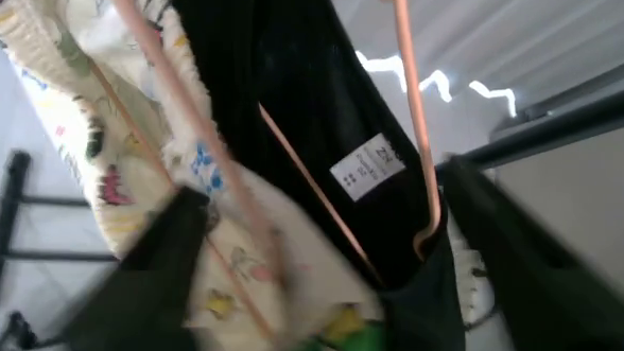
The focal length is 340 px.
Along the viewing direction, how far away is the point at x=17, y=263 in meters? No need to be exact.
0.9 m.
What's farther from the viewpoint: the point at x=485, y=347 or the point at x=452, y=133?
The point at x=452, y=133.
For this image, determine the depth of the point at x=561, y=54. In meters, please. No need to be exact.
1.3 m.
